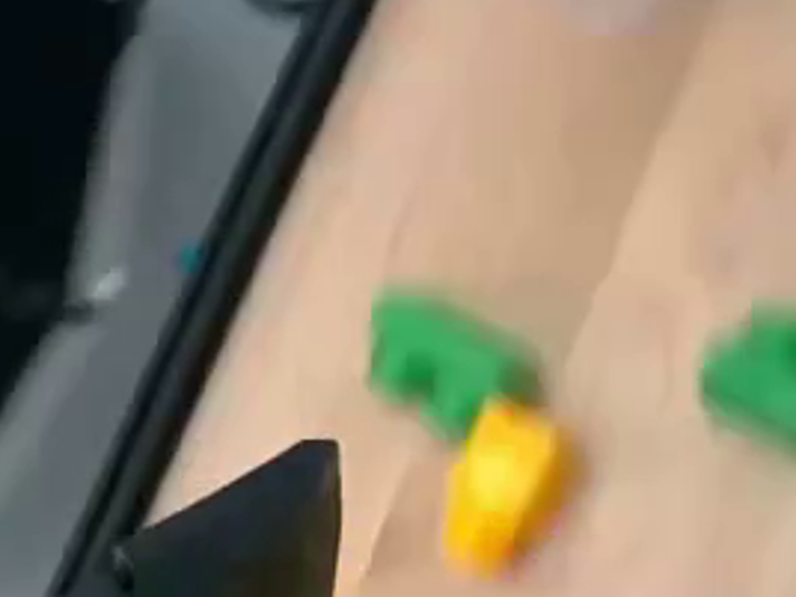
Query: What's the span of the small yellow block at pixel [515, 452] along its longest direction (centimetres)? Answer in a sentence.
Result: The span of the small yellow block at pixel [515, 452] along its longest direction is 6 cm.
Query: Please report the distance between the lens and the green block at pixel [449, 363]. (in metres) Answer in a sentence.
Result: The green block at pixel [449, 363] lies at roughly 0.36 m from the camera.
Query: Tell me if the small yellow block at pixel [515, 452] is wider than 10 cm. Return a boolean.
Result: false
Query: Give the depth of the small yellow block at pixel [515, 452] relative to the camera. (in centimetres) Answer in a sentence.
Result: The small yellow block at pixel [515, 452] appears at a camera distance of 35 cm.
